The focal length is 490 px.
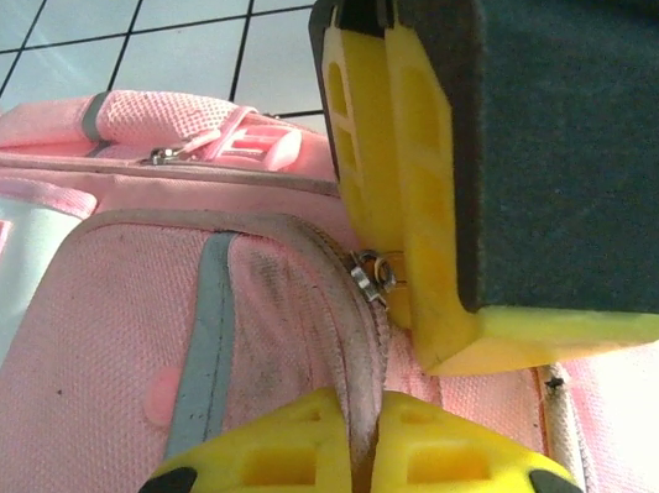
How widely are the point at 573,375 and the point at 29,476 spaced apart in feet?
0.450

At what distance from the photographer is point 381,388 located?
84mm

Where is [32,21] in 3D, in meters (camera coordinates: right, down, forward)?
(-0.255, -0.193, 0.421)

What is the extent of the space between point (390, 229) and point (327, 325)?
24 millimetres

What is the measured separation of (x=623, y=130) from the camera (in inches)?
2.02

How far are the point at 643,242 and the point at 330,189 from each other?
0.339 feet

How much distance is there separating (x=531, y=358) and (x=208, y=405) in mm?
69

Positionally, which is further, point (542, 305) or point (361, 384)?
point (361, 384)

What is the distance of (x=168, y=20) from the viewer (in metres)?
0.379

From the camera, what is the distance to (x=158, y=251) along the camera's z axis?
0.441 ft

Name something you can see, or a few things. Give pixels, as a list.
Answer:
- grey-pink zipper band (365, 363)

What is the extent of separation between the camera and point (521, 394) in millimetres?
103

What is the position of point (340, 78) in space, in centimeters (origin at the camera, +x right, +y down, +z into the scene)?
(0.2, -3.4, 9.8)

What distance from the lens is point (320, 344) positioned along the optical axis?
0.311 ft

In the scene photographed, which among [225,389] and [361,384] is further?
[225,389]

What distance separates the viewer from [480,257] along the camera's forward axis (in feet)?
0.183

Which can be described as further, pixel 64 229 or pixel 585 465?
pixel 64 229

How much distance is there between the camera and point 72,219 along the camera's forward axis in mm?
198
